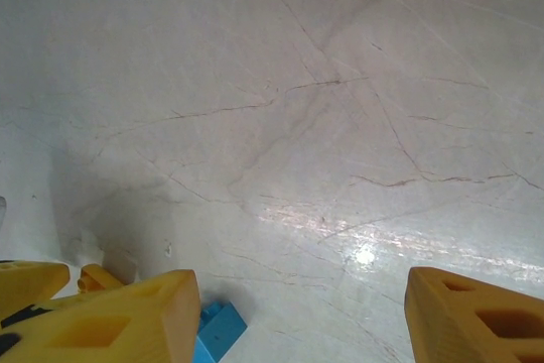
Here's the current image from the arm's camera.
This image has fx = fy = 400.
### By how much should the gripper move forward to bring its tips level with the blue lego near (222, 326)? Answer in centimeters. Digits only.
9.0

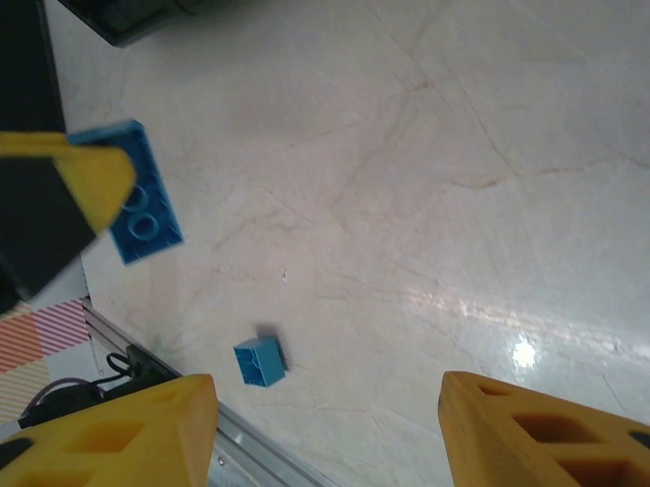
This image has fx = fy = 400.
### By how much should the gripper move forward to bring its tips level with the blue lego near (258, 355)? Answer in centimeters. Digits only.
16.1

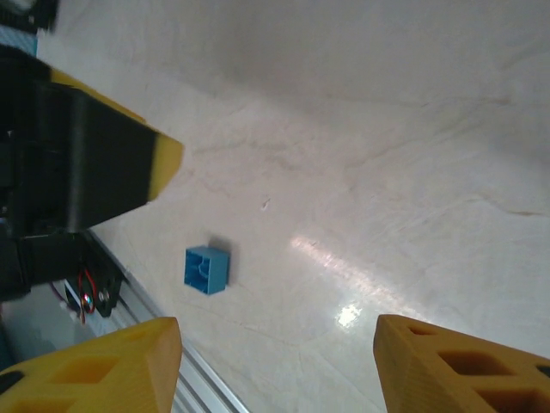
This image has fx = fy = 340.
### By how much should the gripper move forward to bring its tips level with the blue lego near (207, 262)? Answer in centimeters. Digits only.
16.3

